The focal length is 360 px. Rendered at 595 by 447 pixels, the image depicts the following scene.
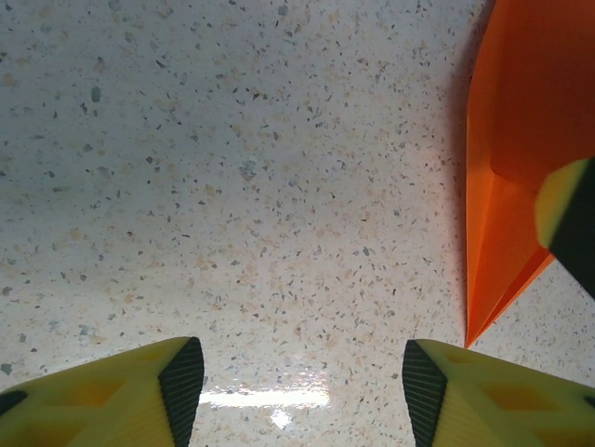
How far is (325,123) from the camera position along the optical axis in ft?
0.56

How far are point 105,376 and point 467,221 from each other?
19.5 centimetres

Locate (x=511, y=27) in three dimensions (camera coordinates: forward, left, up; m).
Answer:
(0.197, -0.118, 0.108)

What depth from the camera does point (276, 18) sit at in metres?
0.16

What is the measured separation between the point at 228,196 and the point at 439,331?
14.5cm

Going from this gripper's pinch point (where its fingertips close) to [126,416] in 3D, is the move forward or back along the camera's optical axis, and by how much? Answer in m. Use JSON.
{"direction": "back", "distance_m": 0.036}

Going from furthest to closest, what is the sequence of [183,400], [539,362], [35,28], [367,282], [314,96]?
1. [539,362]
2. [367,282]
3. [314,96]
4. [35,28]
5. [183,400]

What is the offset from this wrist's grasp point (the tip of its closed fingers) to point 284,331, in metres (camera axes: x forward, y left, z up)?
(0.079, 0.008, -0.017)

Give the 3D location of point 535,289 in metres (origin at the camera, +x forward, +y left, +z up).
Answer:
(0.239, -0.158, -0.044)

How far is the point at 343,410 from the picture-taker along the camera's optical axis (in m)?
0.19

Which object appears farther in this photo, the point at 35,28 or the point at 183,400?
the point at 35,28

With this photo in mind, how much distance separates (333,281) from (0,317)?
0.14 metres

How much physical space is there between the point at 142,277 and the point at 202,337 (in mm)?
37

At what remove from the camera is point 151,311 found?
14.8 cm

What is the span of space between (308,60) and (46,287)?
142 mm

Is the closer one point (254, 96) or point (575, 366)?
point (254, 96)

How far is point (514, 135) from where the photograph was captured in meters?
0.20

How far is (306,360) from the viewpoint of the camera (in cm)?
17.8

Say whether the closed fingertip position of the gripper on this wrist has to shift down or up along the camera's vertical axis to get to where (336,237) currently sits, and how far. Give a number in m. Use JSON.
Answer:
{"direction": "up", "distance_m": 0.027}

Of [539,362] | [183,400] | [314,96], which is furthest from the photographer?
[539,362]

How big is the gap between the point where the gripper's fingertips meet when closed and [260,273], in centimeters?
7.5

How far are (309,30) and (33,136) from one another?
120 mm

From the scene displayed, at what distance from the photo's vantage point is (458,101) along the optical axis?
0.655 ft

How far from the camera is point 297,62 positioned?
162 millimetres

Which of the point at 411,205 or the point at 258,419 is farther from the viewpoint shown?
the point at 411,205

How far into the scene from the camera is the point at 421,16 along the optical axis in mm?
185

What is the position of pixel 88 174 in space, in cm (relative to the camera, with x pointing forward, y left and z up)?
(13.5, 7.9, 1.8)
